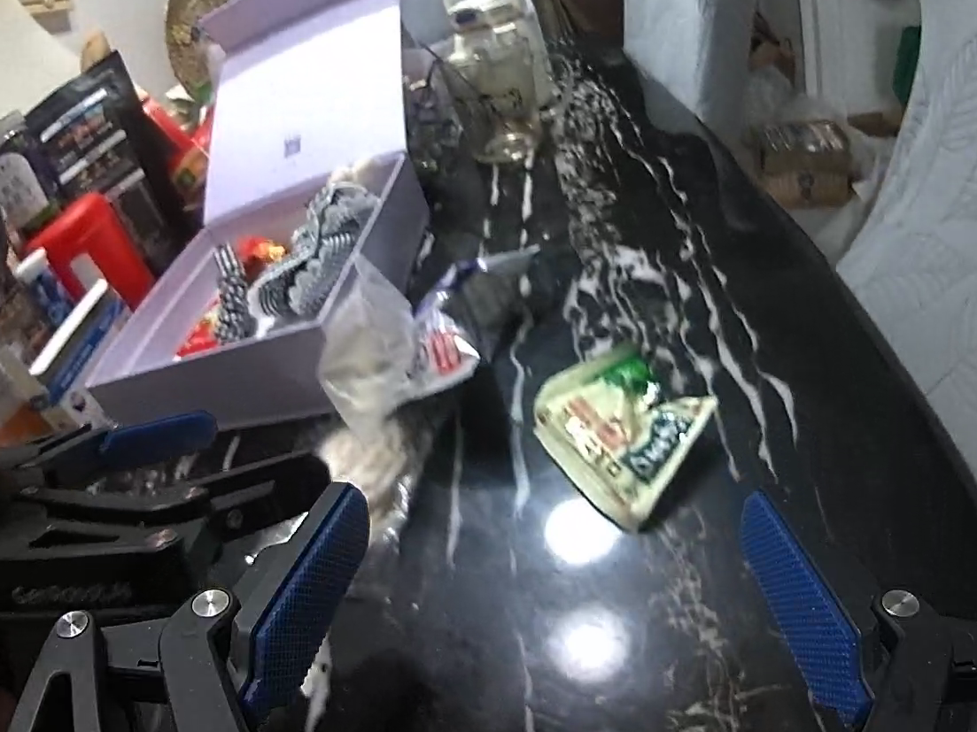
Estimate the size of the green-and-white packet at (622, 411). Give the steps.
True size ≈ 5.9 cm
Edge pixels: (576, 485), (649, 369)
Size in the image = sqrt((649 - 576)^2 + (485 - 369)^2) = 137 px
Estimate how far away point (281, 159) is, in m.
0.434
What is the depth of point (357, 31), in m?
0.444
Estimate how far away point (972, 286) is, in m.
0.365
